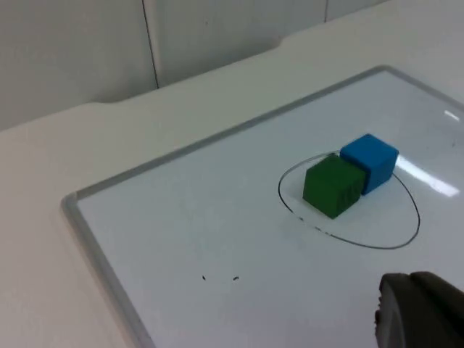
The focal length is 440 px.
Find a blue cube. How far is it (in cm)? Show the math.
Location: (367, 152)
Edges: (360, 138), (385, 181)
Size in the image = sqrt((385 - 360)**2 + (181 - 138)**2) = 50 px
Actual size ~ 6.3 cm
Distance = focal length * actual size / size in the image = 440 * 6.3 / 50 = 55.4 cm
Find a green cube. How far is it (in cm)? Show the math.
Location: (334, 183)
Edges: (307, 170), (356, 200)
Size in the image = sqrt((356 - 307)**2 + (200 - 170)**2) = 57 px
Actual size ~ 7.1 cm
Distance = focal length * actual size / size in the image = 440 * 7.1 / 57 = 54.8 cm
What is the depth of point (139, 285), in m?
0.471
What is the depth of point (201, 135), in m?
0.663
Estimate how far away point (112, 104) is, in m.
0.734
